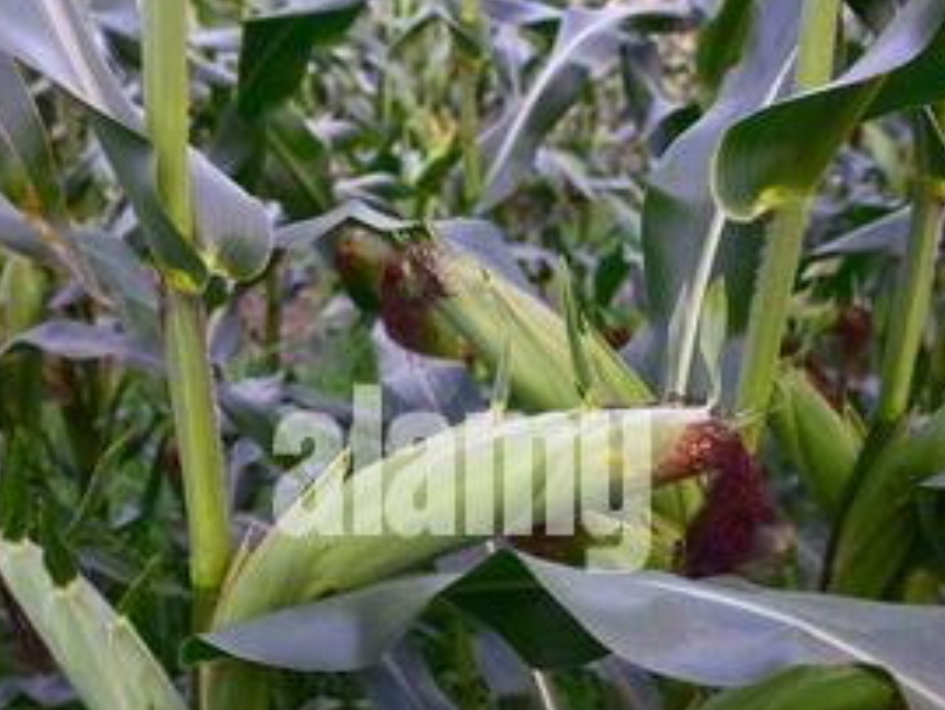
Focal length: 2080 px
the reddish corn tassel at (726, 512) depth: 92 centimeters
